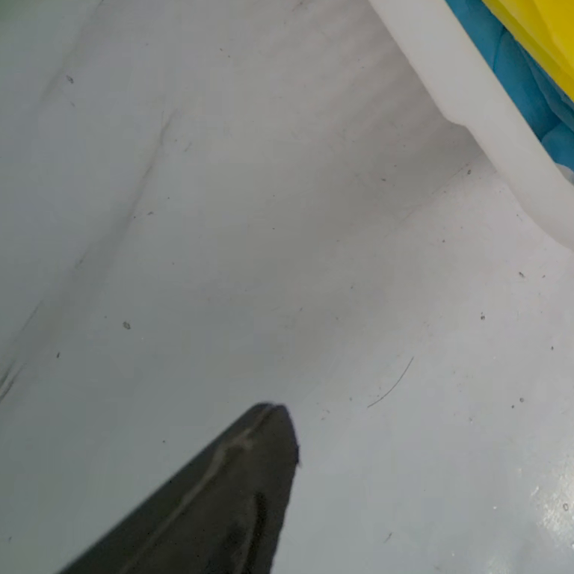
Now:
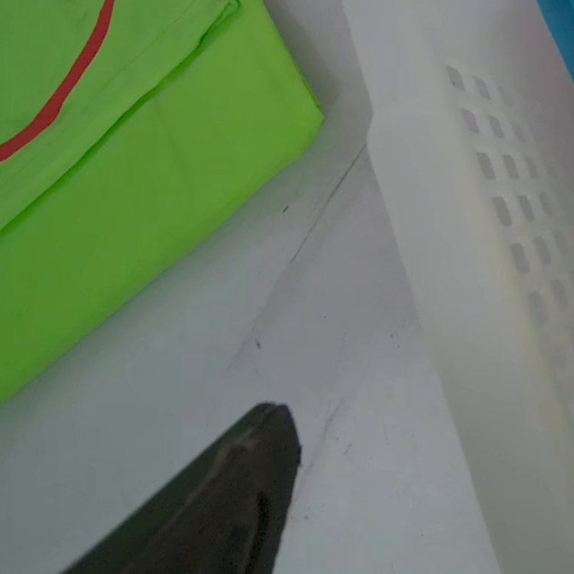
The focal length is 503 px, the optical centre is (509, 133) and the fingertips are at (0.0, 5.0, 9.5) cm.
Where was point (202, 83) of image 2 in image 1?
out of view
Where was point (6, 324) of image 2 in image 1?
out of view
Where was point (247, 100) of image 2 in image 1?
out of view
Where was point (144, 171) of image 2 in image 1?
out of view
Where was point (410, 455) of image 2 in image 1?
[250, 138]
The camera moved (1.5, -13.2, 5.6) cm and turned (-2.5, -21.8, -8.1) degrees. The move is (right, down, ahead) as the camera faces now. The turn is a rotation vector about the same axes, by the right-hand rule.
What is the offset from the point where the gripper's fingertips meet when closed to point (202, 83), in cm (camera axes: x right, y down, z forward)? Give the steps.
Match in image 1: out of view, so can't triangulate
Depth ≈ 20.8 cm
Right of the camera ≈ -12.8 cm
Down from the camera ≈ -1.9 cm
From the fingertips = (right, down, depth) - fingertips = (-12.8, -1.9, 20.8) - (0.0, 5.0, 9.5) = (-12.8, -6.9, 11.3) cm
Between the fingers? no
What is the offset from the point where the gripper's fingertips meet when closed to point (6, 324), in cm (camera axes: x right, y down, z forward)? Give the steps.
Match in image 1: out of view, so can't triangulate
Depth ≈ 20.5 cm
Right of the camera ≈ -20.6 cm
Down from the camera ≈ 7.3 cm
From the fingertips = (right, down, depth) - fingertips = (-20.6, 7.3, 20.5) - (0.0, 5.0, 9.5) = (-20.6, 2.3, 11.0) cm
Between the fingers? no
